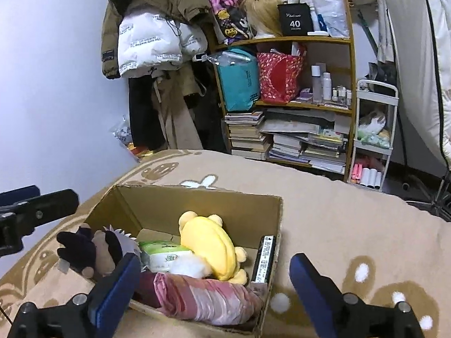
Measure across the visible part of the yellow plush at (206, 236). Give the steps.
True size ~ 11.1 cm
Endpoints: (183, 214), (246, 274)
Size in the image = sqrt((246 - 183)**2 + (274 - 214)**2) = 87 px
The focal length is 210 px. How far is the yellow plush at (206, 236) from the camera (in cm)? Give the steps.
Depth = focal length * true size / size in the image = 210 * 11.1 / 87 = 26.8 cm
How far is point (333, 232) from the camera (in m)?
0.297
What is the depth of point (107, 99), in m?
1.060
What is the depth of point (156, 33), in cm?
65.1
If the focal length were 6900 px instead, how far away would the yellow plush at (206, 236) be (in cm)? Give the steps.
Depth = focal length * true size / size in the image = 6900 * 11.1 / 87 = 880.3 cm
